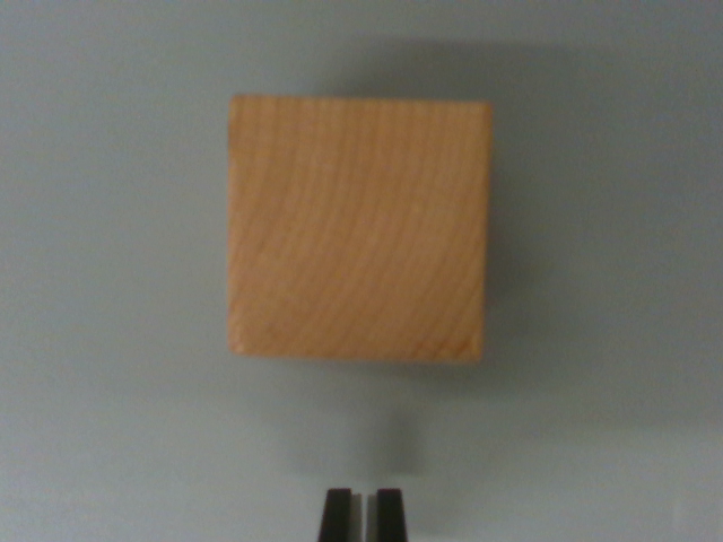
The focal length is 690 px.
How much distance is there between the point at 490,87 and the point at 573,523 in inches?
4.09

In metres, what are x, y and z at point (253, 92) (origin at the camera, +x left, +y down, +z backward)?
(0.026, -0.043, -0.159)

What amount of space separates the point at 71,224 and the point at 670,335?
0.463 ft

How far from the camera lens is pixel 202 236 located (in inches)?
6.33

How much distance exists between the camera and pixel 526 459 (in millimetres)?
163

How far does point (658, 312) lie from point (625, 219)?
0.023 metres

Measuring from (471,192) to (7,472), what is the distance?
12.8 cm

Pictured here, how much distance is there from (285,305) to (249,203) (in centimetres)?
1.8

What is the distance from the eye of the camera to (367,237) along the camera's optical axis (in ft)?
0.381

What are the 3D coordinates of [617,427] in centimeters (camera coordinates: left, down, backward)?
(-5.9, 3.5, -16.3)

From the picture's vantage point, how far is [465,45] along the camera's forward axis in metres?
0.158

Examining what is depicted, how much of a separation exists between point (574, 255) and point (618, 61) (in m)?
0.045

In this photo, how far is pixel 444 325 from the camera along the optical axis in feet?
0.385

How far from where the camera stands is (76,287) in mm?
162

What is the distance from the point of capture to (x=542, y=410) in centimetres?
16.3

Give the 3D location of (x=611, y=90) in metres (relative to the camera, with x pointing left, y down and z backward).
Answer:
(-0.056, -0.043, -0.159)

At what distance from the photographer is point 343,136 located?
4.53 inches

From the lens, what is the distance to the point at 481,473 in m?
0.164
